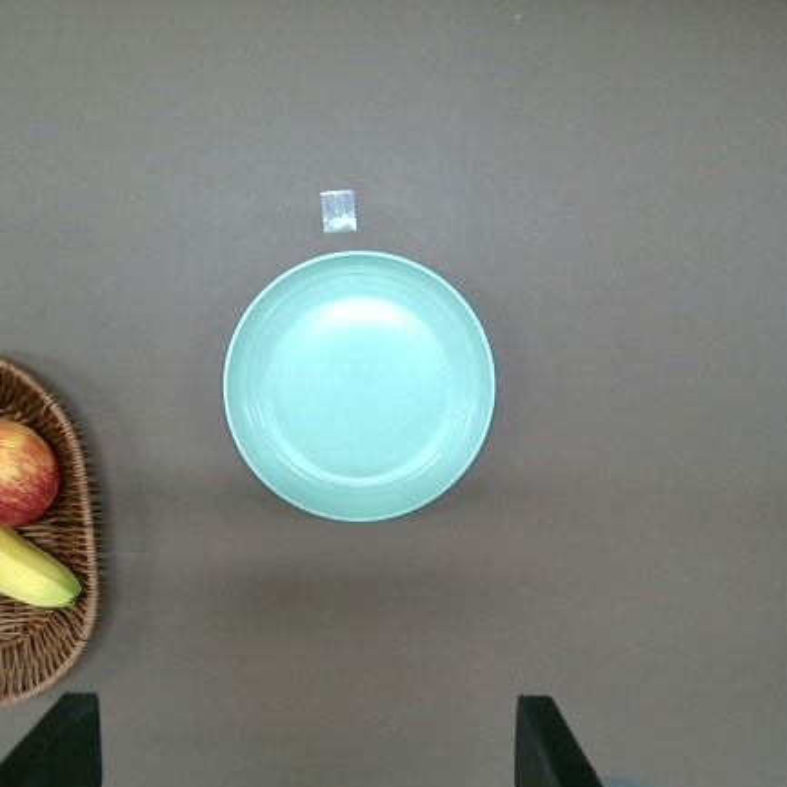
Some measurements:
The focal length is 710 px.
Measured at the fingertips, my distance to the small pale scrap seen at (338,209) is 424 mm.
Measured along the approach axis, the fingertips are short of the pale mint-green plate seen at (358,368) by 375 mm.
Along its own axes, the gripper should go toward the pale mint-green plate seen at (358,368) by 13 mm to the right and 87 mm up.
